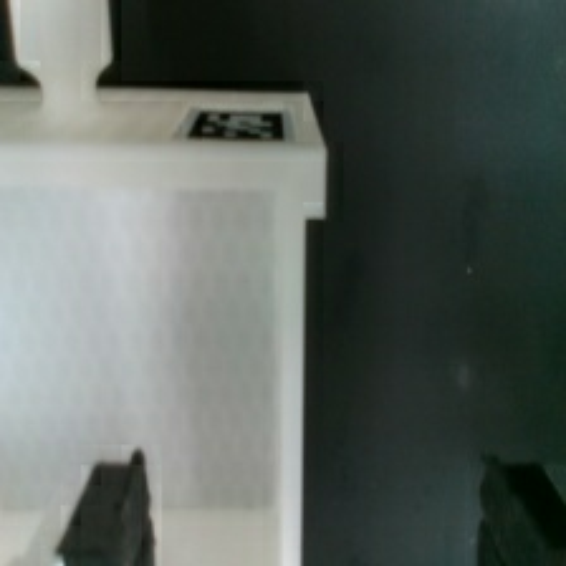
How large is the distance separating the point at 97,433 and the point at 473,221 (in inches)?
5.00

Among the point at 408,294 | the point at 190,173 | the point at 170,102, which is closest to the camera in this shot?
the point at 190,173

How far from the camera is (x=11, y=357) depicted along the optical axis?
0.414ft

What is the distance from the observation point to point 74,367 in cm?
12.8

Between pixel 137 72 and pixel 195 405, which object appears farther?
pixel 195 405

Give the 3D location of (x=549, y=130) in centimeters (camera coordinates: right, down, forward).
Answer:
(7.8, -2.5, 11.9)

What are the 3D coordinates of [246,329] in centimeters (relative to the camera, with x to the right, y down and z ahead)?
(-1.3, 0.9, 12.7)

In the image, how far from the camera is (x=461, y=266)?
0.127 metres

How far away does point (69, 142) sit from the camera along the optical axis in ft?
0.239

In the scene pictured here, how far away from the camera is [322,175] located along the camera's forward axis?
0.074 metres

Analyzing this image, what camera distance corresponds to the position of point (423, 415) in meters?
0.138

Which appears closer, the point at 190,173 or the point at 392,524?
the point at 190,173

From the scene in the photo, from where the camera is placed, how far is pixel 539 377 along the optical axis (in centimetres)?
13.6

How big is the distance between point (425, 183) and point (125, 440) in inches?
4.23

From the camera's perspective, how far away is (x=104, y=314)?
12.5cm

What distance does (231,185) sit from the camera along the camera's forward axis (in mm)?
74

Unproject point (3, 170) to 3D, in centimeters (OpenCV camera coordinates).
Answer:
(-5.1, -1.1, 7.2)

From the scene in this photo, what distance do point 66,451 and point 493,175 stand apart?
0.476ft

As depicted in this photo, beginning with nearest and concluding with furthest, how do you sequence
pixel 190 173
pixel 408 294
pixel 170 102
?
pixel 190 173 < pixel 170 102 < pixel 408 294

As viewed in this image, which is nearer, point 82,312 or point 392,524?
point 82,312

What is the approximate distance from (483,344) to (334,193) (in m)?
0.059

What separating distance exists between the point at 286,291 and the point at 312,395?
0.060m
